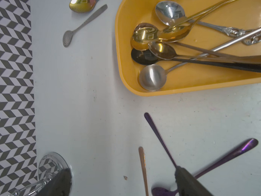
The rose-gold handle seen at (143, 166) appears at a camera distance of 28.7 centimetres.
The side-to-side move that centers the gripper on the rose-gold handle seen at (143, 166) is 5.9 centimetres right.
